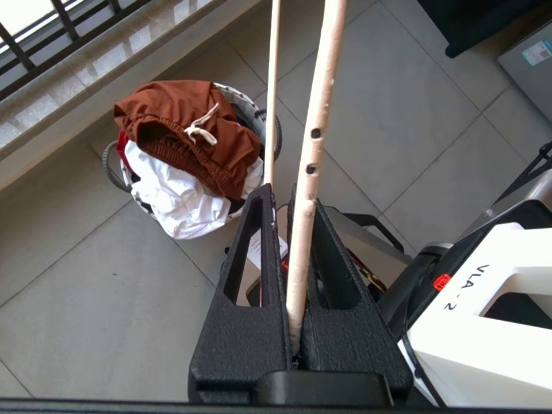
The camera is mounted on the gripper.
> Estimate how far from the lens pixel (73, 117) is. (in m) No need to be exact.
Around 1.02 meters.
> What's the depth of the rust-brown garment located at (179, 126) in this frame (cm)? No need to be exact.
It's roughly 76 centimeters from the lens.
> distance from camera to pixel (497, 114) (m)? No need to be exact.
About 1.55 meters.
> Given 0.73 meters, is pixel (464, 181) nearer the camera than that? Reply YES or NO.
NO
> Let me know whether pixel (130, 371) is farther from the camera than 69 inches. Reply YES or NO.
NO
